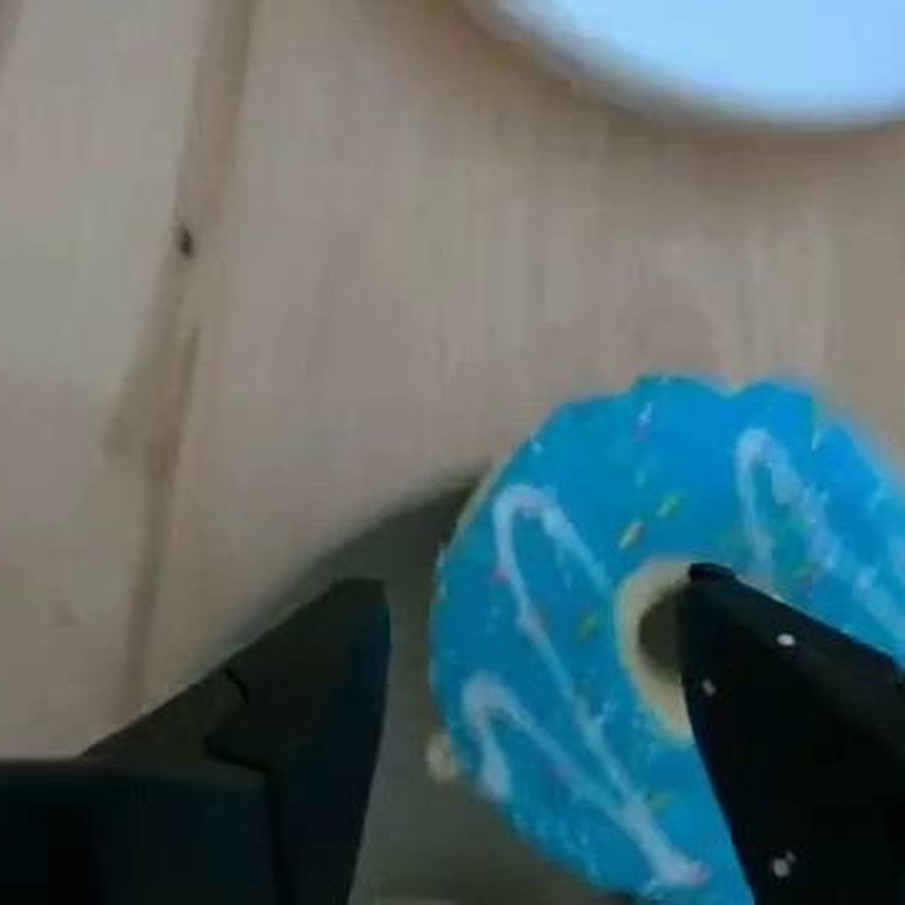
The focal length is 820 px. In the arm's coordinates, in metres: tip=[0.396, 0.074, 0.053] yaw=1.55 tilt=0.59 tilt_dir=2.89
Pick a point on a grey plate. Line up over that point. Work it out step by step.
Grey plate: pixel (441, 850)
Going straight down, the gripper lands at: (522, 596)
Offset right in the picture: about -0.005 m
Offset up in the picture: about -0.046 m
Picture right, in the arm's axes = (cos(yaw), sin(yaw)) = (cos(1.55), sin(1.55)) = (0.021, 1.000)
Picture up, in the arm's axes = (-sin(yaw), cos(yaw)) = (-1.000, 0.021)
Move = offset right * picture right + offset up * picture up = -0.005 * (0.021, 1.000) + (-0.046) * (-1.000, 0.021) = (0.046, -0.006) m
New position = tip + move = (0.396, 0.074) + (0.046, -0.006) = (0.442, 0.068) m
Distance to move = sqrt(0.046^2 + (-0.006)^2) = 0.046 m
Lined up already (within 0.02 m)? 0.046 >= 0.02, so no
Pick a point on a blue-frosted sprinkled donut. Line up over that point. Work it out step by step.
Blue-frosted sprinkled donut: pixel (682, 473)
Going straight down, the gripper lands at: (522, 596)
Offset right in the picture: about 0.023 m
Offset up in the picture: about 0.017 m
Picture right, in the arm's axes = (cos(yaw), sin(yaw)) = (cos(1.55), sin(1.55)) = (0.021, 1.000)
Picture up, in the arm's axes = (-sin(yaw), cos(yaw)) = (-1.000, 0.021)
Move = offset right * picture right + offset up * picture up = 0.023 * (0.021, 1.000) + 0.017 * (-1.000, 0.021) = (-0.017, 0.023) m
New position = tip + move = (0.396, 0.074) + (-0.017, 0.023) = (0.379, 0.097) m
Distance to move = sqrt((-0.017)^2 + 0.023^2) = 0.029 m
Lined up already (within 0.02 m)? 0.029 >= 0.02, so no
